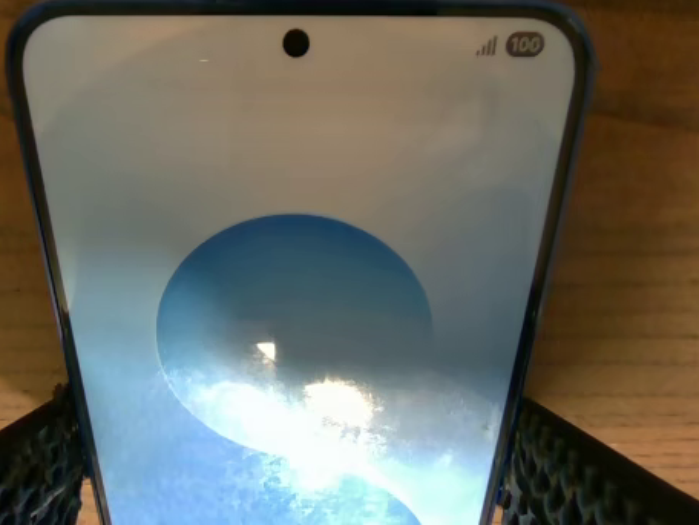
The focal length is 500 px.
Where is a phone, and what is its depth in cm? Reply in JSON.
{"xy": [298, 154], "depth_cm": 6.7}
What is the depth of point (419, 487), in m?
0.089
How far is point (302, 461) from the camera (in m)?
0.086
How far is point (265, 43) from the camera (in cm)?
6.2
